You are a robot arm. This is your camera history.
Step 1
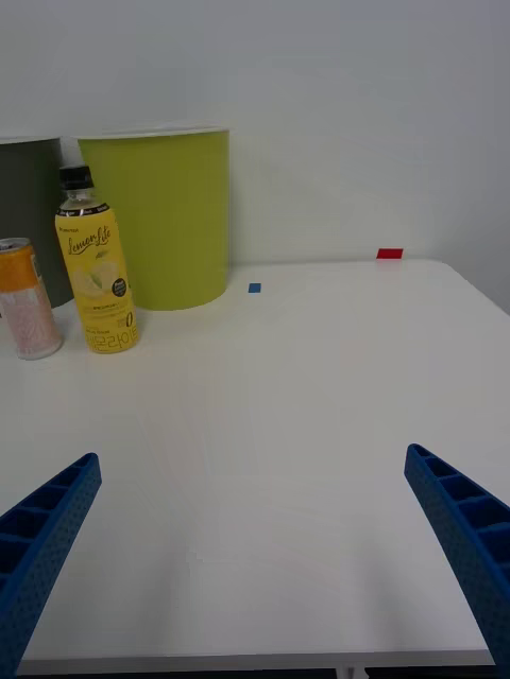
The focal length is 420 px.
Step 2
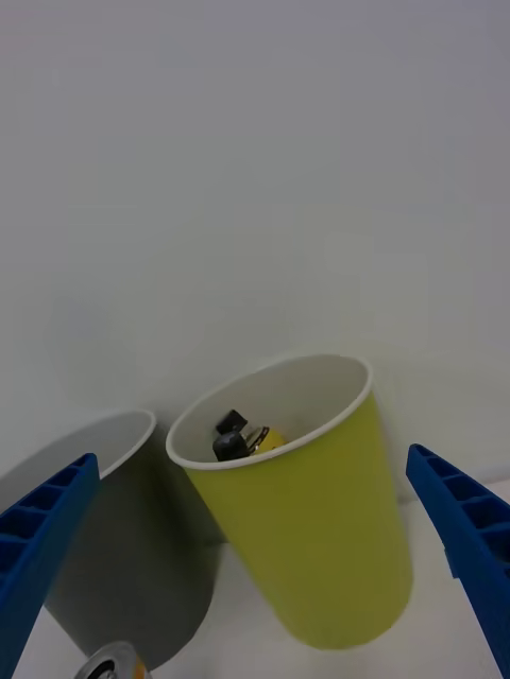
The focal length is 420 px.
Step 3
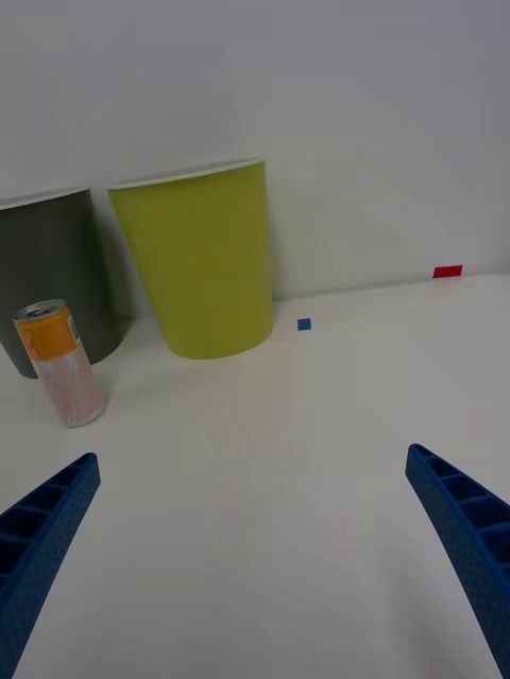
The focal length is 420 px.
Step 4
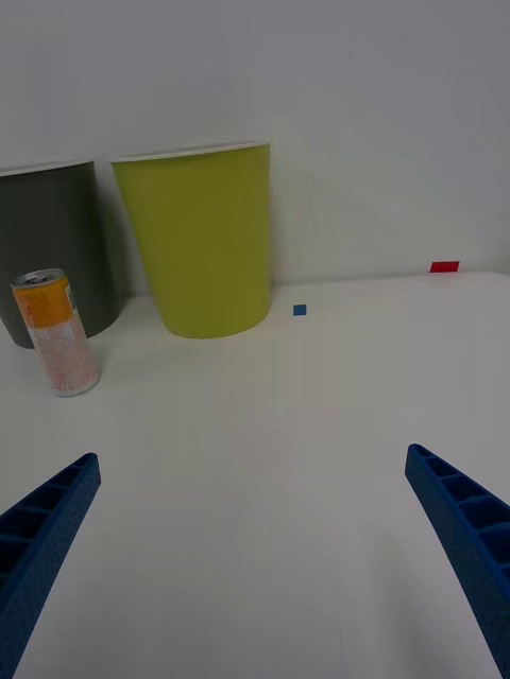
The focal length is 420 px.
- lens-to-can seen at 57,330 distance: 42.4 cm
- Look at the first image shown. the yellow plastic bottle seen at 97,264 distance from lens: 44.4 cm
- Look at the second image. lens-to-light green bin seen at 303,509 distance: 32.5 cm
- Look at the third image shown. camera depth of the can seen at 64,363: 42.3 cm
